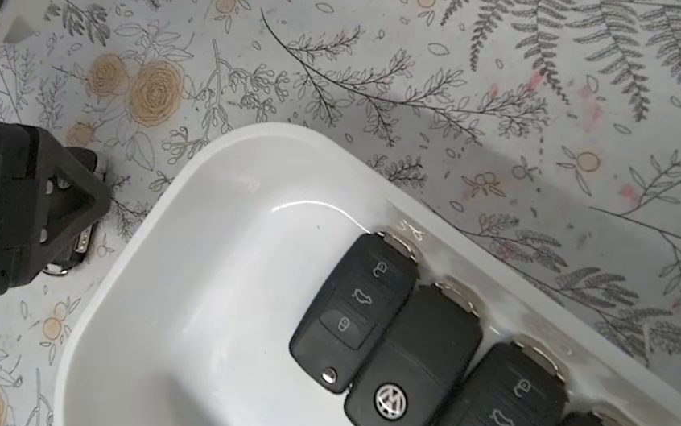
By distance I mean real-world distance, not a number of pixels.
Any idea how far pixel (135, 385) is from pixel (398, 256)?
about 13.7 centimeters

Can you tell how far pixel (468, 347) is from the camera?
about 23.3 centimeters

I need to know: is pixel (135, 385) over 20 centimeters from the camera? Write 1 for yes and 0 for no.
1

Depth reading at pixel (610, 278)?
about 24.1 centimeters

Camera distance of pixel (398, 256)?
about 24.6 centimeters

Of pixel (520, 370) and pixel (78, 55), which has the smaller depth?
pixel (520, 370)

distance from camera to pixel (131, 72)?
about 31.8 centimeters

